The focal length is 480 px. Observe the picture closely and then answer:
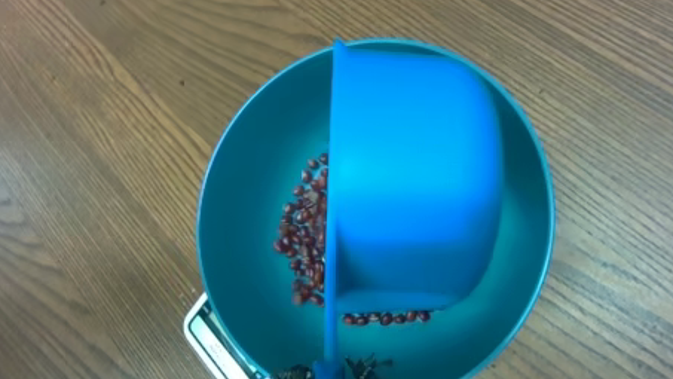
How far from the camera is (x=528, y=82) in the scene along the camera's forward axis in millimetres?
303

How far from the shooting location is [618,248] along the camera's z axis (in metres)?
0.265

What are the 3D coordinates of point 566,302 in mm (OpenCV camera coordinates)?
(131, 64, 268)

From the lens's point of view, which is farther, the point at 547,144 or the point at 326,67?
the point at 547,144

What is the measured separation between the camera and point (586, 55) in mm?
294

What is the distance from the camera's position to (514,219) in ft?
0.750

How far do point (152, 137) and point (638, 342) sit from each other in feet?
1.210

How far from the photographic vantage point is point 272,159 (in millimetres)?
275

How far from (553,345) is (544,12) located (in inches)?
8.09

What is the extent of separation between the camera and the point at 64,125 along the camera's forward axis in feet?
1.435

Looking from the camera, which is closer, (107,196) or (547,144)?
(547,144)

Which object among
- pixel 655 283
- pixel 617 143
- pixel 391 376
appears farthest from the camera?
pixel 617 143

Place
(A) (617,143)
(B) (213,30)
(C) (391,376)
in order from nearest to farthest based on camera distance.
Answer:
1. (C) (391,376)
2. (A) (617,143)
3. (B) (213,30)

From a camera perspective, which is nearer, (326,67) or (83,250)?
(326,67)

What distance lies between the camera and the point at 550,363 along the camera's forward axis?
0.264 m

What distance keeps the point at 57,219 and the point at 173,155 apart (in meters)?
0.127

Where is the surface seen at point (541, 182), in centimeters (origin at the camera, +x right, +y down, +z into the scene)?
(8.2, -0.3, 19.2)

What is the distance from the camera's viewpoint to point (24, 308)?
41.1 centimetres

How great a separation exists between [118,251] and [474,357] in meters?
0.304

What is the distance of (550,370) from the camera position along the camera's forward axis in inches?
10.37

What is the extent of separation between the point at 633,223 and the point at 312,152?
0.186 m

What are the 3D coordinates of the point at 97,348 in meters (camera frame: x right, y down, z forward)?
(-0.189, 0.126, 0.375)

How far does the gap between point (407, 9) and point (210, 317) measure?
0.833 feet
